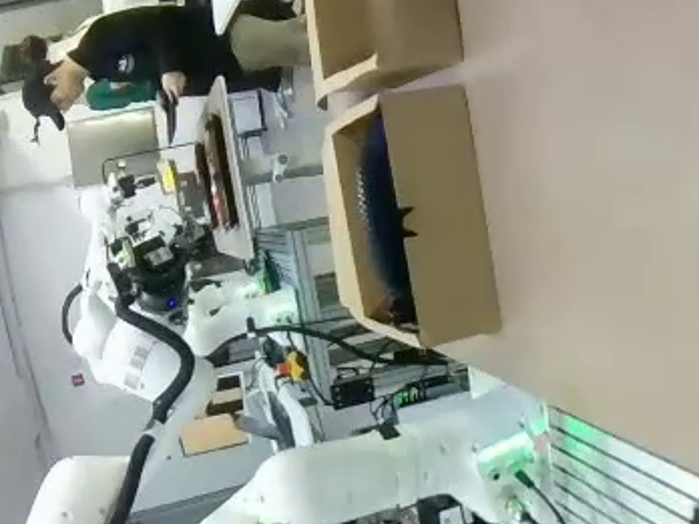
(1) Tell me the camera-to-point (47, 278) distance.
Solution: 5.91 m
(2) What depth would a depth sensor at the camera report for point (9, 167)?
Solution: 5.77 m
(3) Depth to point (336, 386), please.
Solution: 2.47 m
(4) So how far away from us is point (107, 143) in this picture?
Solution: 5.98 m
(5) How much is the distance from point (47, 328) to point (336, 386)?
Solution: 4.31 m
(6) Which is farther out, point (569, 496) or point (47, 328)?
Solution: point (47, 328)
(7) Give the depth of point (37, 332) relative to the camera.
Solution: 5.89 m
